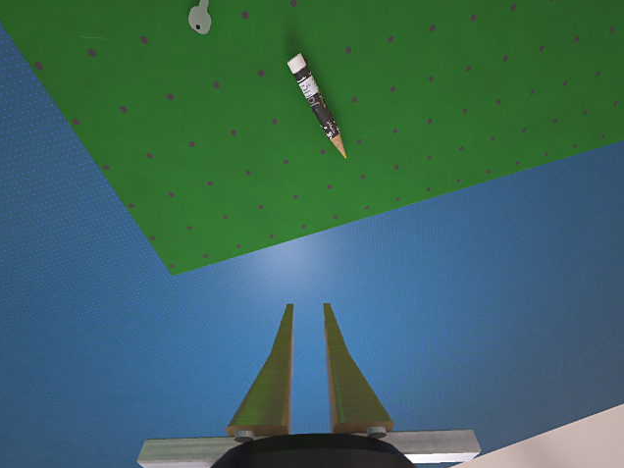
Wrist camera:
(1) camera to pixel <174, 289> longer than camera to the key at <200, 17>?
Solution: Yes
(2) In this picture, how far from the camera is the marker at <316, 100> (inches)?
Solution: Roughly 11.7 in
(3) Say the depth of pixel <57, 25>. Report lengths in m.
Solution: Roughly 0.238 m
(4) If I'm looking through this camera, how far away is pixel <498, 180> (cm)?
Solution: Roughly 122.4 cm
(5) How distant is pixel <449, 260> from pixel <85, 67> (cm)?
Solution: Roughly 155.2 cm
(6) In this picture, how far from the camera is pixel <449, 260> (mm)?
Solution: Roughly 1428 mm
